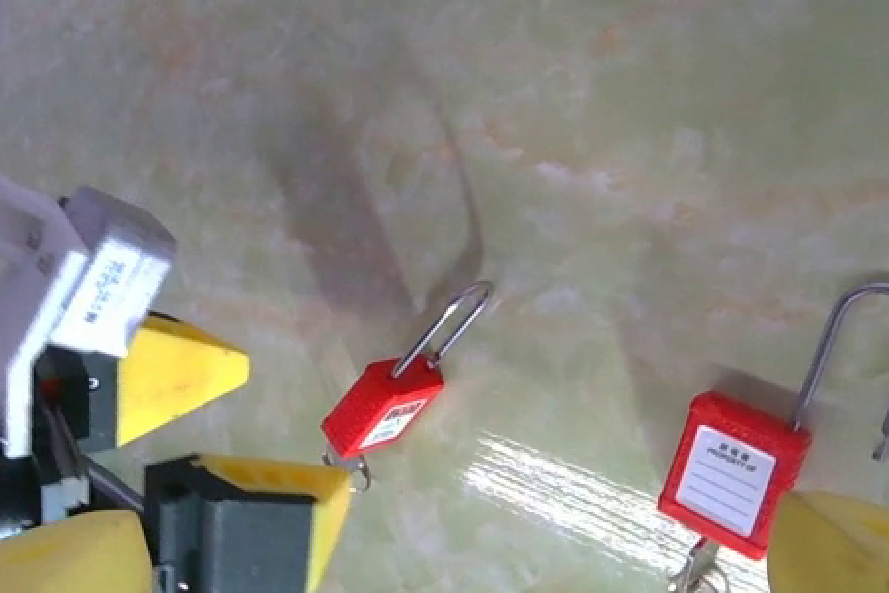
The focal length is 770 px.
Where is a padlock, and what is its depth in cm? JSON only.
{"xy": [390, 394], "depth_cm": 33.7}
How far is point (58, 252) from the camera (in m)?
0.214
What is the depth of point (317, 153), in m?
0.412
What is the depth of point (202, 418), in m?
0.465
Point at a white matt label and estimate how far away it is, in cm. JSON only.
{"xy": [724, 483], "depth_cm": 26.5}
